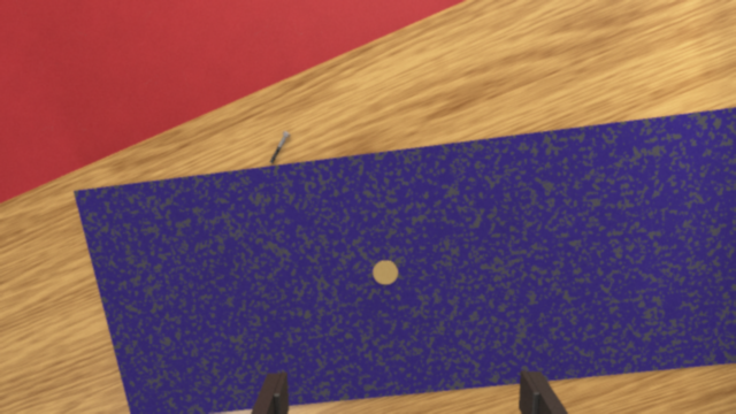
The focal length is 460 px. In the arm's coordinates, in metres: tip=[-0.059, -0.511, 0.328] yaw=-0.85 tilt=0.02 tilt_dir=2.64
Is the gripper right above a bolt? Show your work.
Bolt: pixel (280, 145)
Spot straight below the gripper: (391, 229)
Gap right in the picture ≈ -0.096 m
Gap up in the picture ≈ 0.076 m
Picture right, in the arm's axes = (cos(yaw), sin(yaw)) = (cos(-0.85), sin(-0.85)) = (0.660, -0.751)
Picture up, in the arm's axes = (-sin(yaw), cos(yaw)) = (0.751, 0.660)
Move = gap right · picture right + gap up · picture up = -0.096 · (0.660, -0.751) + 0.076 · (0.751, 0.660) = (-0.006, 0.122) m
Goal = tip + move = (-0.059, -0.511) + (-0.006, 0.122) = (-0.065, -0.389) m
Distance to move = √((-0.006)² + 0.122²) = 0.122 m
Lined up (within 0.02 m)? 0.122 ≥ 0.02, so no
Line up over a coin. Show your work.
Coin: pixel (385, 271)
Spot straight below the gripper: (391, 229)
Gap right in the picture ≈ -0.006 m
Gap up in the picture ≈ -0.040 m
Picture right, in the arm's axes = (cos(yaw), sin(yaw)) = (cos(-0.85), sin(-0.85)) = (0.660, -0.751)
Picture up, in the arm's axes = (-sin(yaw), cos(yaw)) = (0.751, 0.660)
Move = gap right · picture right + gap up · picture up = -0.006 · (0.660, -0.751) + (-0.040) · (0.751, 0.660) = (-0.034, -0.022) m
Goal = tip + move = (-0.059, -0.511) + (-0.034, -0.022) = (-0.093, -0.533) m
Distance to move = √((-0.034)² + (-0.022)²) = 0.040 m
Already lined up (within 0.02 m)? 0.040 ≥ 0.02, so no
